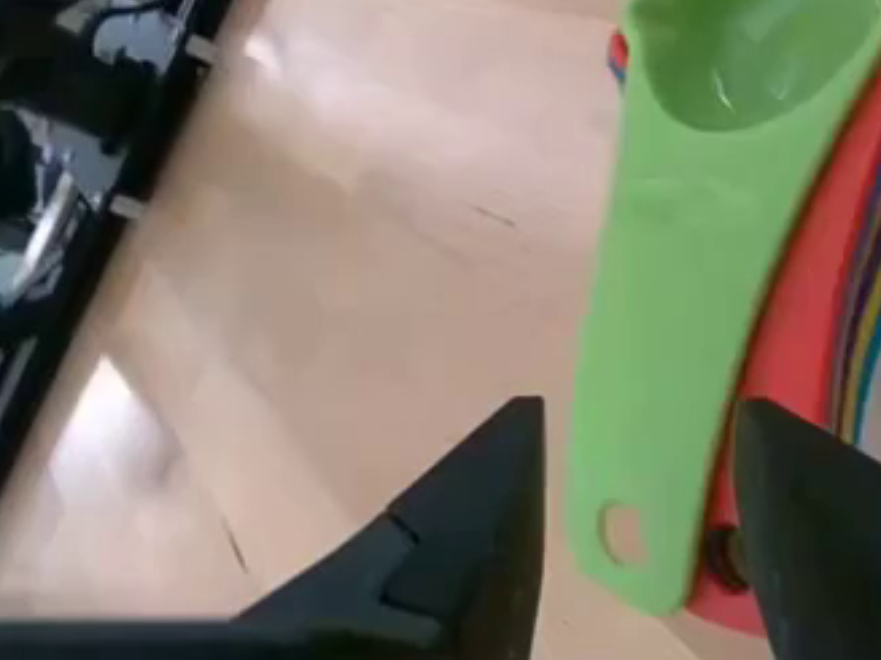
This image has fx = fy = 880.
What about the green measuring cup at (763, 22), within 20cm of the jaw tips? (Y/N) Y
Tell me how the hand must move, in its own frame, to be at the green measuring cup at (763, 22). right by 2.5cm; up by 4.4cm; forward by 6.9cm
